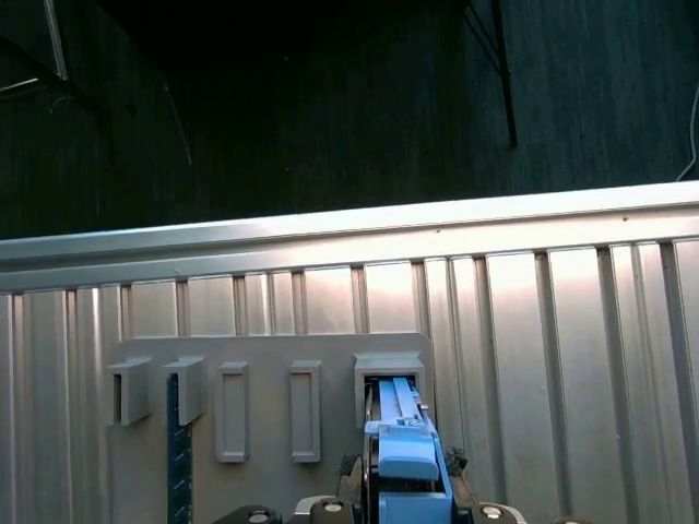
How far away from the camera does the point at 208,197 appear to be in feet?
3.662

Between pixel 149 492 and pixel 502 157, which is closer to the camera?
pixel 149 492

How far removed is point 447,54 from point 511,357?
3.392 ft

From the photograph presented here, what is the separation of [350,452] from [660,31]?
1.341 m

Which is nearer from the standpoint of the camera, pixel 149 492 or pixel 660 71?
pixel 149 492

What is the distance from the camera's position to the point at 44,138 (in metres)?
1.160

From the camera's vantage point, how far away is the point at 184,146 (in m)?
1.130

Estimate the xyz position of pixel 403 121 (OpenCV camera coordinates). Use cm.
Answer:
(13.7, -36.9, 109.6)

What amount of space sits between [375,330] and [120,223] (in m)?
1.063

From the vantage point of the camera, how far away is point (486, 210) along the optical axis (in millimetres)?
282

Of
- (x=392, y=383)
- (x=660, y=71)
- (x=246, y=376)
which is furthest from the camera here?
(x=660, y=71)

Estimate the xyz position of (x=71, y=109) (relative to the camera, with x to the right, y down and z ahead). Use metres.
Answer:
(-0.755, -0.427, 1.160)

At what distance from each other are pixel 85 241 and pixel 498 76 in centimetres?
108.2

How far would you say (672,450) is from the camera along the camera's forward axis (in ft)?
0.880

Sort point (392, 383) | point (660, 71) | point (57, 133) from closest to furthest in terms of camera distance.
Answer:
point (392, 383) < point (660, 71) < point (57, 133)

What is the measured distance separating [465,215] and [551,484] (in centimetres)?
17.9

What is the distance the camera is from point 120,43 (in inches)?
45.72

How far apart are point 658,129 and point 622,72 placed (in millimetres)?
169

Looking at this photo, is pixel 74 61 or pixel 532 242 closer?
pixel 532 242

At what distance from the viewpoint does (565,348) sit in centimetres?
27.5

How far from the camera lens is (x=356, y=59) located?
111.4 cm

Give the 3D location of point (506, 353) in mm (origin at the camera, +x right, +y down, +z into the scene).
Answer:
(101, 55, 277)

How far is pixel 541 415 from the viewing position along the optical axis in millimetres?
273
